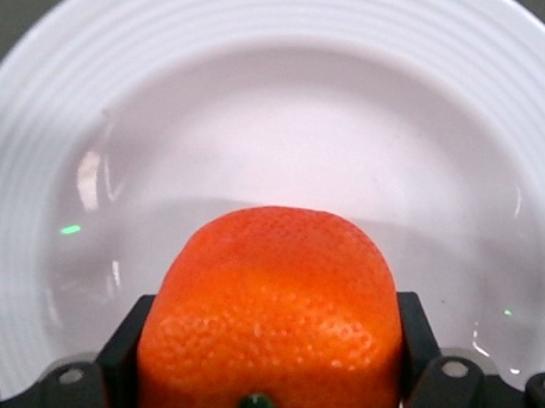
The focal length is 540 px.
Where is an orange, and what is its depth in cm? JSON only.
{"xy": [269, 357], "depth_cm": 11.2}
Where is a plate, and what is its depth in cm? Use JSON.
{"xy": [340, 73], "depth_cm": 16.9}
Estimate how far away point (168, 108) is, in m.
0.172
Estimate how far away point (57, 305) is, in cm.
17.7
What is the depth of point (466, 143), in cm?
16.7
